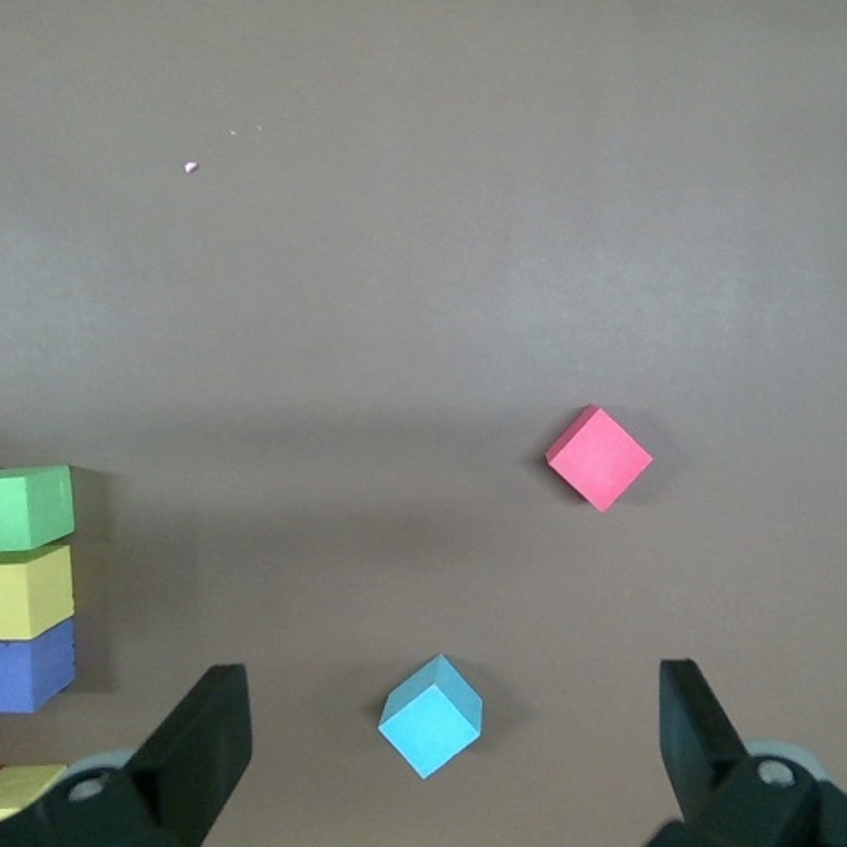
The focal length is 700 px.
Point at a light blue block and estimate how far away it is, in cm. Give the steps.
Pixel: (432, 716)
Endpoints: (395, 749), (469, 685)
Size in pixels = √((469 - 395)² + (749 - 685)²) = 98 px
Real size ≈ 7.9 cm
Distance = focal length × real size / size in pixels = 700 × 7.9 / 98 = 56.4 cm
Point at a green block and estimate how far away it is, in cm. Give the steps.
Pixel: (18, 508)
Endpoints: (10, 470), (16, 550)
Size in pixels = √((16 - 10)² + (550 - 470)²) = 80 px
Real size ≈ 6.2 cm
Distance = focal length × real size / size in pixels = 700 × 6.2 / 80 = 54.2 cm
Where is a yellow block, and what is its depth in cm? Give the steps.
Pixel: (11, 595)
Endpoints: (9, 553), (18, 640)
Size in pixels = √((18 - 9)² + (640 - 553)²) = 87 px
Real size ≈ 6.9 cm
Distance = focal length × real size / size in pixels = 700 × 6.9 / 87 = 55.5 cm
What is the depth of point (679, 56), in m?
0.58
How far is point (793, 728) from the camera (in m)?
0.63
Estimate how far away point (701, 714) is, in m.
0.12
